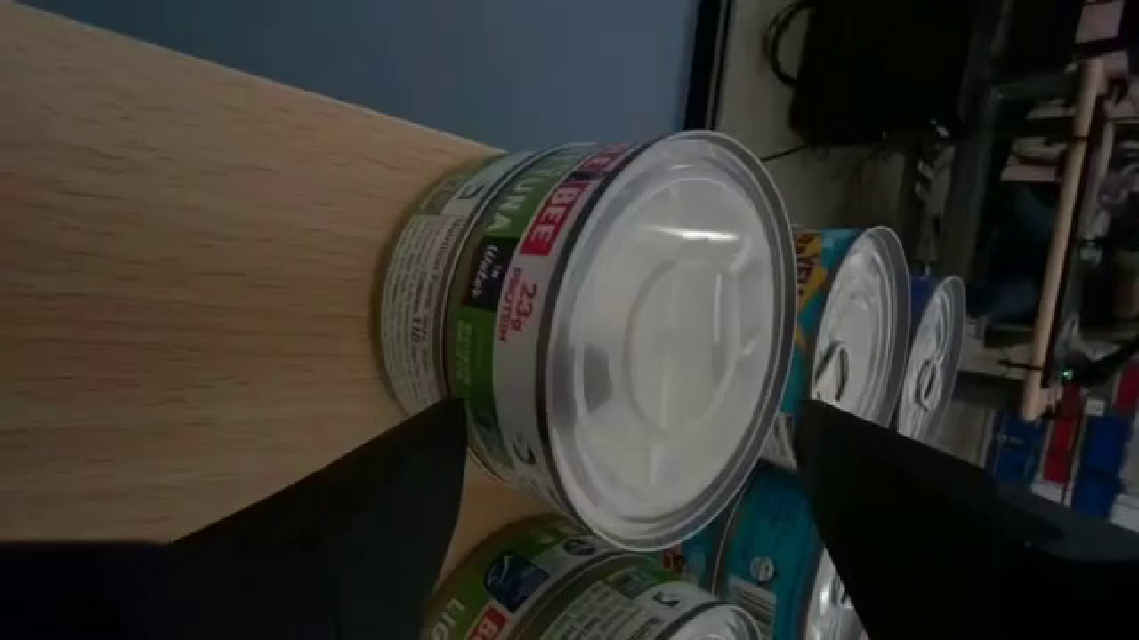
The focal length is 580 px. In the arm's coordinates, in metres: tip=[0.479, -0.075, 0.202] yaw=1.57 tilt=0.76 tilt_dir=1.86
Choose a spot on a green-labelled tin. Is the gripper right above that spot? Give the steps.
Green-labelled tin: pixel (588, 338)
Where the gripper would land: (619, 417)
Offset right in the picture ≈ -0.009 m
Offset up in the picture ≈ 0.016 m
Picture right, in the arm's axes = (cos(yaw), sin(yaw)) = (cos(1.57), sin(1.57)) = (0.001, 1.000)
Picture up, in the arm's axes = (-sin(yaw), cos(yaw)) = (-1.000, 0.001)
Move = offset right · picture right + offset up · picture up = -0.009 · (0.001, 1.000) + 0.016 · (-1.000, 0.001) = (-0.016, -0.009) m
New position = tip + move = (0.479, -0.075) + (-0.016, -0.009) = (0.463, -0.084) m
Length of the move = √((-0.016)² + (-0.009)²) = 0.018 m
Lined up (within 0.02 m)? 0.018 < 0.02, so yes
